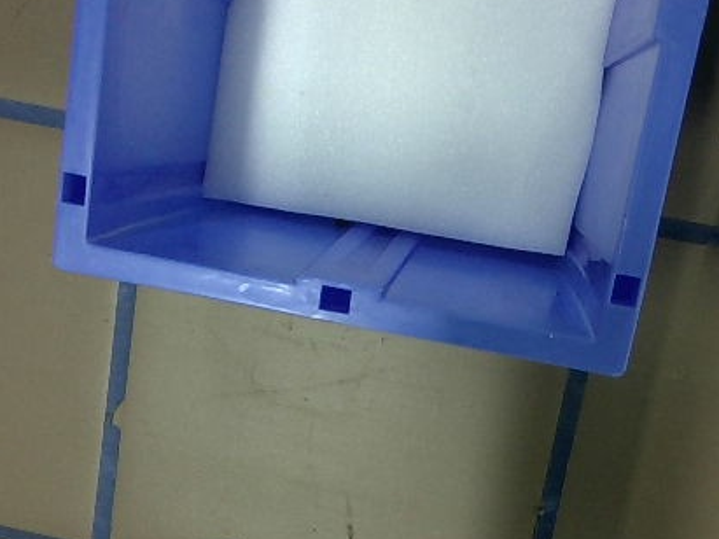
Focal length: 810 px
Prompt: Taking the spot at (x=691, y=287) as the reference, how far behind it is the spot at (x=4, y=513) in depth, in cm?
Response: 8.7

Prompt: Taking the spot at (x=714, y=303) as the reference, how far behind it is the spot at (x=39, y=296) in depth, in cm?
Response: 5.9

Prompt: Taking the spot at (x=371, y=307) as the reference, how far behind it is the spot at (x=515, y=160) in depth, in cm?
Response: 8.2

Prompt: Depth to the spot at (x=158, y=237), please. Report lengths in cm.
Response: 31.8

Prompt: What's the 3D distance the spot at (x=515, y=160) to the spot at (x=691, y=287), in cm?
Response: 11.5

